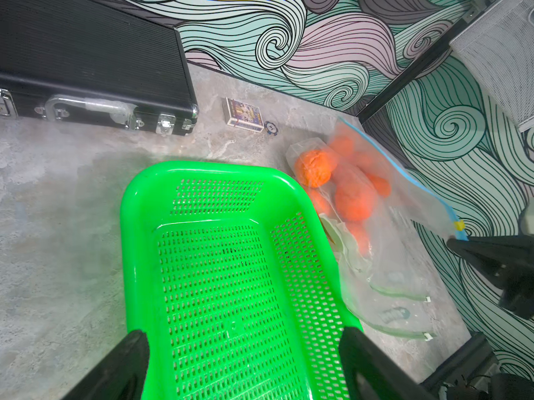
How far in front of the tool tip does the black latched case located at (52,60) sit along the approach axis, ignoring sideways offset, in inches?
10.9 in
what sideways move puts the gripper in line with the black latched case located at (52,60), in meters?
left 0.245 m
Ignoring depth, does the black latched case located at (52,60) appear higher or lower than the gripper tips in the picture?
higher
